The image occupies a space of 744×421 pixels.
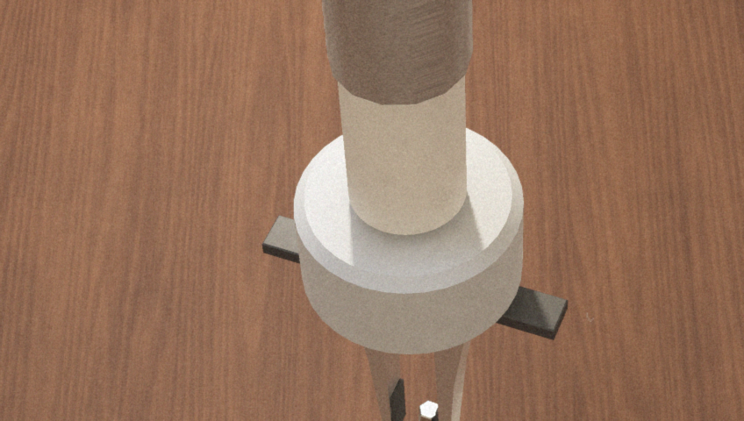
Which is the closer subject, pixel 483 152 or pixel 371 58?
pixel 371 58

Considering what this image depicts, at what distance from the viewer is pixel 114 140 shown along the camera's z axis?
38.60 inches

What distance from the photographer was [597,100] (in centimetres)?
99.8

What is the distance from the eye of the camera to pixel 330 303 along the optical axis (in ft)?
2.045

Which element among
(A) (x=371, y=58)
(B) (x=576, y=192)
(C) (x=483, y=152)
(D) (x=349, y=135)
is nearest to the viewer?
(A) (x=371, y=58)

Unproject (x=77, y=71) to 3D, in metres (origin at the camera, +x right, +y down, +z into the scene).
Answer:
(-0.162, -0.077, 1.001)

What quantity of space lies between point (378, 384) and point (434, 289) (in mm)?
119

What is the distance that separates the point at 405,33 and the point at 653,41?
50.9 cm

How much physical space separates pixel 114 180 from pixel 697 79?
32.5 centimetres

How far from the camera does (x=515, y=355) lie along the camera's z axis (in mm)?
925

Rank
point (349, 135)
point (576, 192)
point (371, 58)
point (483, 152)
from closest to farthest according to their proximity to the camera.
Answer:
point (371, 58)
point (349, 135)
point (483, 152)
point (576, 192)

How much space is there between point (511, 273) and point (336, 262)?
0.208 ft

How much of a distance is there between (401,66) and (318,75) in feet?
1.518

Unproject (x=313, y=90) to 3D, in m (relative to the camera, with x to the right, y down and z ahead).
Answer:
(-0.032, -0.066, 0.998)

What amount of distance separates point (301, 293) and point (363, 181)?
0.351 m

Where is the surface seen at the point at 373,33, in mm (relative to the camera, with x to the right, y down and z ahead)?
(0, -52, 533)

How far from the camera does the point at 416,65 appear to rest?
54.2 centimetres

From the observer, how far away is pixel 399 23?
20.81 inches

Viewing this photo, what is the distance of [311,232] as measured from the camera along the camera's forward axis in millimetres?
614

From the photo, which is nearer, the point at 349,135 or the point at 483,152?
the point at 349,135

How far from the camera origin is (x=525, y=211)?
964mm

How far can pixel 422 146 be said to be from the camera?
0.574 m
